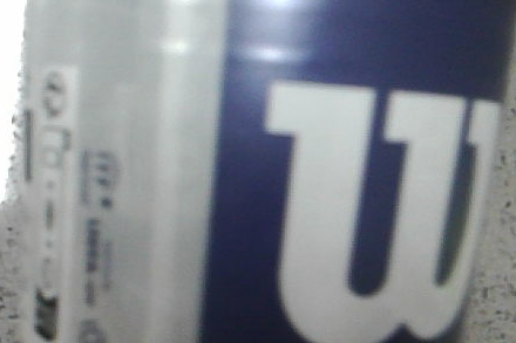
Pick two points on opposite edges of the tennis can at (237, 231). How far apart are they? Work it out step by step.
Physical span ~ 6.1 cm
Edges: (26, 231), (480, 231)
Span in pixels = 480 - 26 = 454 px
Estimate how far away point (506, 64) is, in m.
0.08
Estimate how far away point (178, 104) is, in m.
0.06
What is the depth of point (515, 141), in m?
0.16
